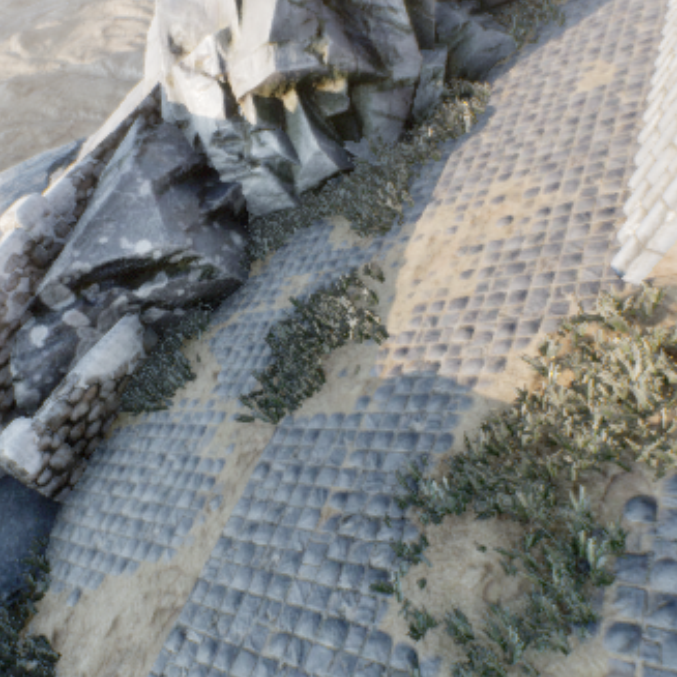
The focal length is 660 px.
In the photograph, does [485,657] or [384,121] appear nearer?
[485,657]

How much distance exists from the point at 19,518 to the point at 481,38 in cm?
1149

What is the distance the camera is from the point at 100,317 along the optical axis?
34.8 feet

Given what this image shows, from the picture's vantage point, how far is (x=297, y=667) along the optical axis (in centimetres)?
589

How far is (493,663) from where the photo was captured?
16.1 feet

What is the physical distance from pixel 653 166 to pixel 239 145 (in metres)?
10.3

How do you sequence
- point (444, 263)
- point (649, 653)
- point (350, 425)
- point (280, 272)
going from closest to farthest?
point (649, 653) → point (350, 425) → point (444, 263) → point (280, 272)

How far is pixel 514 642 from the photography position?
5060 millimetres

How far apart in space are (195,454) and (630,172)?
21.1 feet

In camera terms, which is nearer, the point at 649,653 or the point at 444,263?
the point at 649,653

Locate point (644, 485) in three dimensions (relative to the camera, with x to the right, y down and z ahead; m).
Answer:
(2.31, 1.11, 5.57)

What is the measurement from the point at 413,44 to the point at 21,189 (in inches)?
417

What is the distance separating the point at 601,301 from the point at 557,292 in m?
0.67

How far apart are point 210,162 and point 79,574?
26.7 ft

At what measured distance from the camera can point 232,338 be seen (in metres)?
10.4

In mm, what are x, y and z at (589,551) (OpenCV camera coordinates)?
(1774, 1528, 5231)

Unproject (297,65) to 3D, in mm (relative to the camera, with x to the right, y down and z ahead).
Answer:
(-783, -4857, 11410)

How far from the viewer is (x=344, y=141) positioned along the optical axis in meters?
12.0

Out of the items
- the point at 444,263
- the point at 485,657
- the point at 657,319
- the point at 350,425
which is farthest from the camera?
the point at 444,263

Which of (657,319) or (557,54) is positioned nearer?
(657,319)

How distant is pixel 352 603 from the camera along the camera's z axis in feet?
19.9

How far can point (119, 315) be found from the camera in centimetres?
1088

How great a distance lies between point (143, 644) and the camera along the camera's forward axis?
6.90 meters
